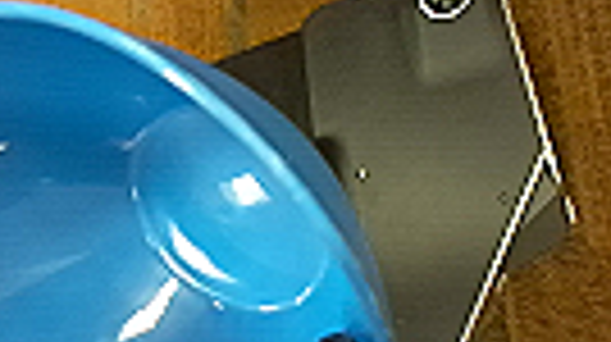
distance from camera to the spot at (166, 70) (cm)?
Approx. 9.3 centimetres
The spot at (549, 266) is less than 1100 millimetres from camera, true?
Yes
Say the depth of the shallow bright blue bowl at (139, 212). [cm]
Approx. 19.5 centimetres
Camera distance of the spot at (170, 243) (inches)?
Approx. 7.7 inches
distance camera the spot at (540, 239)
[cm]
Approx. 40.9 centimetres
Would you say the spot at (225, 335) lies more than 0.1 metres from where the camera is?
Yes
